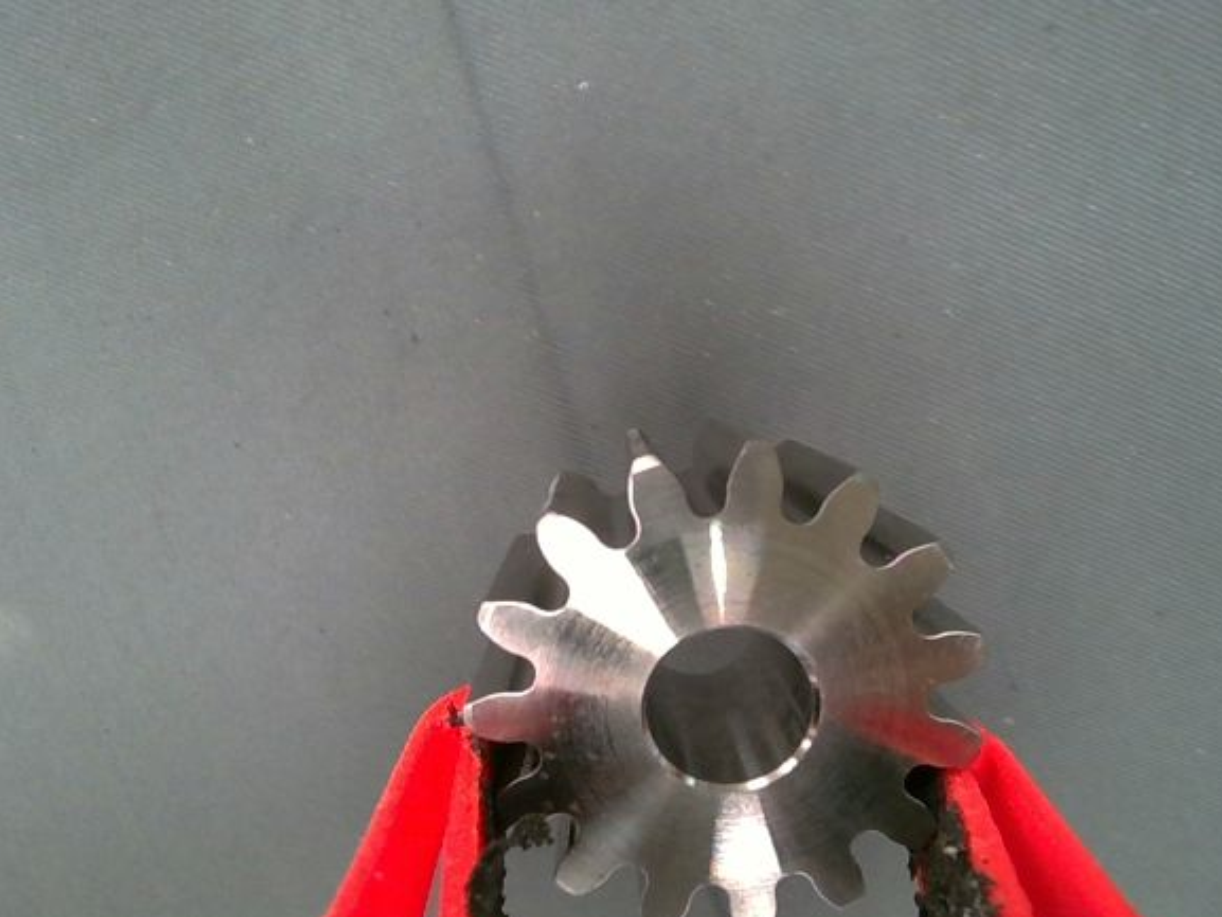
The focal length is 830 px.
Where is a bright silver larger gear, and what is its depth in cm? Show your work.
Position in the image: (742, 566)
Edges: (564, 515), (859, 833)
Size in pixels = √((859 − 564)² + (833 − 515)²) = 434 px
True size ≈ 4.1 cm
Distance from the camera = focal length × true size ÷ size in pixels = 830 × 4.1 ÷ 434 = 7.8 cm
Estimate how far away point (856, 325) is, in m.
0.160
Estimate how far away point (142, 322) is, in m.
0.157
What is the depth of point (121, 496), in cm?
16.6
